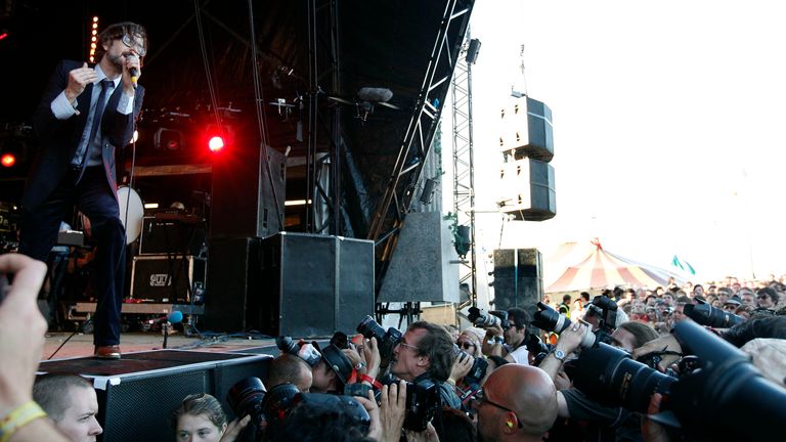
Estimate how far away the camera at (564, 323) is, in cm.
274.8
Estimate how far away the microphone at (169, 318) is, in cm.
373.9
